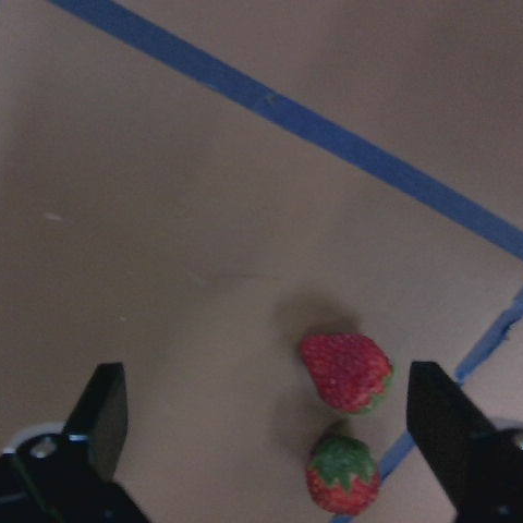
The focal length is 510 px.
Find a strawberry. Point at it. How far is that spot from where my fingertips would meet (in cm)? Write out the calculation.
Where the fingertips would meet: at (265, 383), depth ≈ 15.9 cm
Strawberry: at (349, 369), depth ≈ 19.5 cm
Forward = object depth - fingertip depth = 19.5 - 15.9 = 3.6 cm
Right of the fingertips ≈ 3.4 cm
Down from the fingertips ≈ 0.4 cm
Distance = sqrt(forward^2 + right^2 + down^2) = sqrt(3.6^2 + 3.4^2 + 0.4^2) = 5.0 cm
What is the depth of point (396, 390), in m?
0.228
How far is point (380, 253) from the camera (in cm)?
20.3
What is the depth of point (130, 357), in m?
0.215
